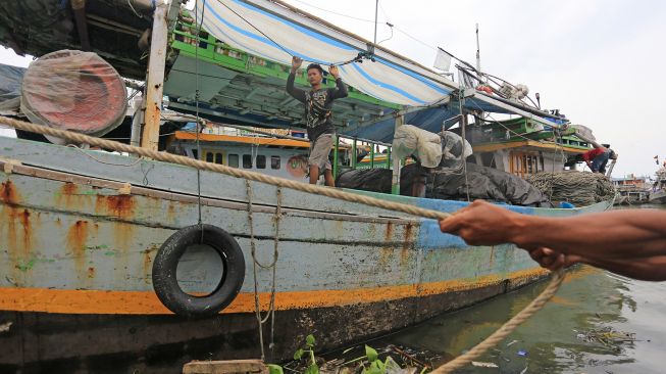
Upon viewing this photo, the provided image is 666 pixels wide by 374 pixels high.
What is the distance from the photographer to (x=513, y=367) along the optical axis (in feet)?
12.8

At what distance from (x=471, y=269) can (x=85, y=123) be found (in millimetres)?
5168

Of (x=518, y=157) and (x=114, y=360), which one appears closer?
(x=114, y=360)

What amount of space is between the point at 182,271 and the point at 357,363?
6.75 ft

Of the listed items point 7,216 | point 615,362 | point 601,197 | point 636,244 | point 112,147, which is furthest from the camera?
point 601,197

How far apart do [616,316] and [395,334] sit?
12.4 feet

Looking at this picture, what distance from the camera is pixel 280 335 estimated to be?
3.70 metres

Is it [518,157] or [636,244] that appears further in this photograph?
[518,157]

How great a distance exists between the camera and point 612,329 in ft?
16.4

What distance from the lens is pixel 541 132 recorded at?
8359 millimetres

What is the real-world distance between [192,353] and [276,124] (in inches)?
210

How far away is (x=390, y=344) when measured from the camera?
4.30 meters

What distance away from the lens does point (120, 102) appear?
308cm

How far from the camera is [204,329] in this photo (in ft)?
10.9

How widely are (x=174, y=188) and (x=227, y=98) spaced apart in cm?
354

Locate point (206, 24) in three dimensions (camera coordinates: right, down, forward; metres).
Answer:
(-1.41, -1.82, 4.00)

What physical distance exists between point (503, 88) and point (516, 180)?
3693 millimetres

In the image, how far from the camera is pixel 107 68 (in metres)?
3.04

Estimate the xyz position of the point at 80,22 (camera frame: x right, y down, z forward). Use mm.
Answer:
(-2736, -1771, 3881)

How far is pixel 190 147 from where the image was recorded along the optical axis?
30.1 feet

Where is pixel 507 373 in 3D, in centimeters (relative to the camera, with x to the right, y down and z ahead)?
(182, 195, 375)

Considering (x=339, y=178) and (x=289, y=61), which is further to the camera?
(x=339, y=178)

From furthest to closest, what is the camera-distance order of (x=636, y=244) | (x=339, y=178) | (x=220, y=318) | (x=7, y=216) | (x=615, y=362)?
1. (x=339, y=178)
2. (x=615, y=362)
3. (x=220, y=318)
4. (x=7, y=216)
5. (x=636, y=244)
